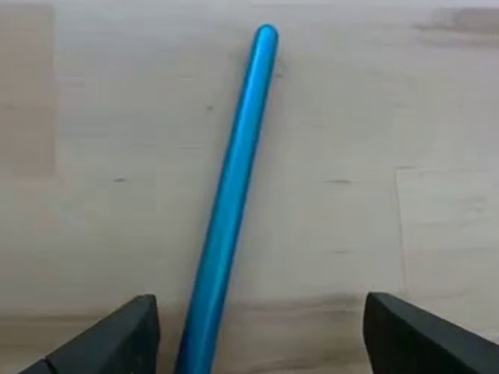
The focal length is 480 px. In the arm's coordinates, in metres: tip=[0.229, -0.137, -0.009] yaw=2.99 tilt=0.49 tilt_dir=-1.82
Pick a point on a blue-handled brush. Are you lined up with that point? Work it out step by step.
Blue-handled brush: pixel (224, 214)
Spot straight below the gripper: (268, 324)
Gap right in the image ≈ -0.011 m
Gap up in the image ≈ 0.026 m
Image right, in the arm's axes = (cos(yaw), sin(yaw)) = (cos(2.99), sin(2.99)) = (-0.989, 0.151)
Image up, in the arm's axes = (-sin(yaw), cos(yaw)) = (-0.151, -0.989)
Move = gap right × image right + gap up × image up = -0.011 × (-0.989, 0.151) + 0.026 × (-0.151, -0.989) = (0.007, -0.027) m
New position = tip + move = (0.229, -0.137) + (0.007, -0.027) = (0.236, -0.164) m
Length of the move = √(0.007² + (-0.027)²) = 0.028 m
Lined up (within 0.02 m)? 0.028 ≥ 0.02, so no
